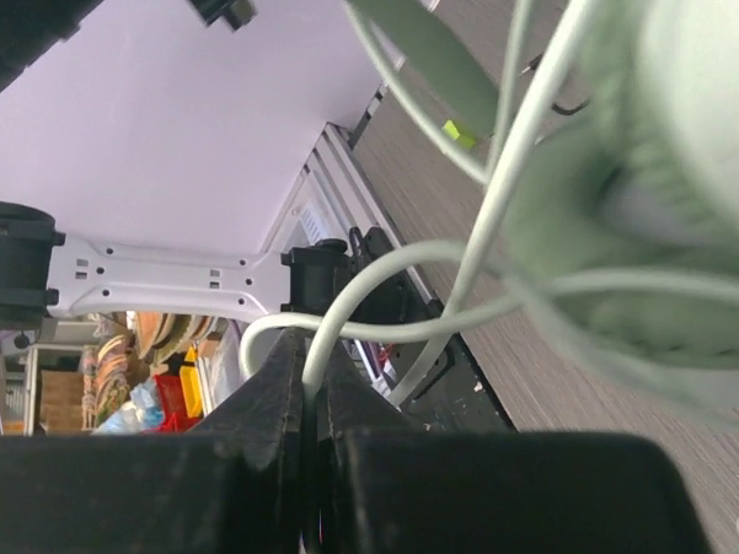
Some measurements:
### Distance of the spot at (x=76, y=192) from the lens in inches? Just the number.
27.1

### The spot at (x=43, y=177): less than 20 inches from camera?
No

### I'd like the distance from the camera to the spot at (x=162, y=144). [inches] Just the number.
27.1

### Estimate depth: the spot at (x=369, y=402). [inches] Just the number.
3.7

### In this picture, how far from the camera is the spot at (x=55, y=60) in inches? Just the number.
22.4

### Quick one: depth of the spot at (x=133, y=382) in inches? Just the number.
121.2

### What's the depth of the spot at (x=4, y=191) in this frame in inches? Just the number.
25.6

